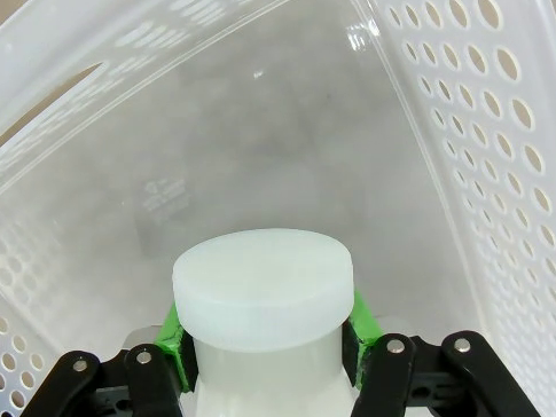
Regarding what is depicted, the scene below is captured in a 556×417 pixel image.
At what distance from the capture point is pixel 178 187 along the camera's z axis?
14.4 centimetres

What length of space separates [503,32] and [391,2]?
5.0cm

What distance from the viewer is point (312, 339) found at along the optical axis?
11.3cm

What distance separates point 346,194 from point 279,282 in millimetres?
50

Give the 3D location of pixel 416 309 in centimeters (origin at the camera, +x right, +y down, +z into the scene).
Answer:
(6.4, 4.7, 18.0)

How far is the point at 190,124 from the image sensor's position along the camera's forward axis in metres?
0.14

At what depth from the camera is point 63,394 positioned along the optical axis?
8.5cm

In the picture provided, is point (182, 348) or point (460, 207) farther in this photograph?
point (460, 207)

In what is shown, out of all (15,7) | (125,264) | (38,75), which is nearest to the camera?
(38,75)

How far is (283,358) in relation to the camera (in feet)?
0.37

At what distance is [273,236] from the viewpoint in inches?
5.48

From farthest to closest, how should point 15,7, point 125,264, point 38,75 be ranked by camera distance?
point 125,264 > point 15,7 > point 38,75

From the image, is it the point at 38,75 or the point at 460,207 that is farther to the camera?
the point at 460,207

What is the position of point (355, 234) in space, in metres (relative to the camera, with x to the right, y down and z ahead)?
(0.030, 0.010, 0.159)

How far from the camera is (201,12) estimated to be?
8.9cm

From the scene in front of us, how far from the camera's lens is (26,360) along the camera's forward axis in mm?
153

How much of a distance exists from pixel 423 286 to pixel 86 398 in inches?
5.58

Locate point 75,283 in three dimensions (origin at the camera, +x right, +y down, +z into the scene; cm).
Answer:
(-8.4, 3.2, 15.7)

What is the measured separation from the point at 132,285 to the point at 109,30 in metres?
0.12

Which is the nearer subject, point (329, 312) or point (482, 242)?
point (329, 312)

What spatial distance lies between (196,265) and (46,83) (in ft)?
0.25

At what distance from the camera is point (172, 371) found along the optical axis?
10.8cm

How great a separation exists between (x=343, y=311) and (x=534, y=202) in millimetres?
63
